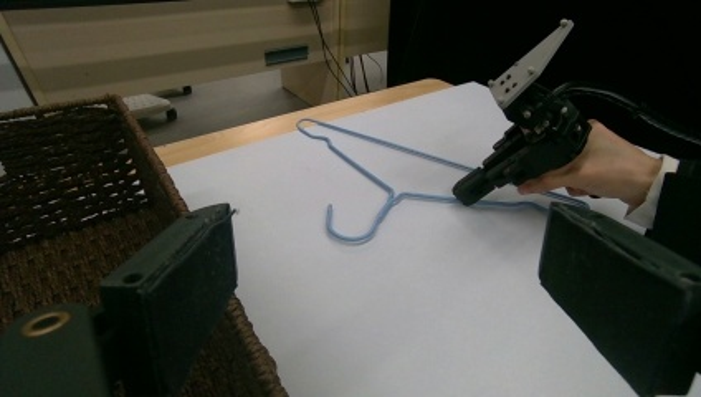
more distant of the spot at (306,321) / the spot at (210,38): the spot at (210,38)
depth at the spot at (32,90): 1.111 m
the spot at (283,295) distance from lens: 0.296 m
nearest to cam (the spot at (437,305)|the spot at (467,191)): the spot at (437,305)
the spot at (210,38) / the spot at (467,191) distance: 1.296 m
